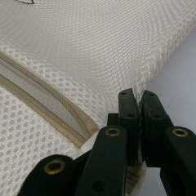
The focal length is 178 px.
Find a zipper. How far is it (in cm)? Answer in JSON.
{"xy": [17, 86], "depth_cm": 13.9}
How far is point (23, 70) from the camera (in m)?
0.14
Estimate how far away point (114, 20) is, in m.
0.20
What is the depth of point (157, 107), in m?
0.09
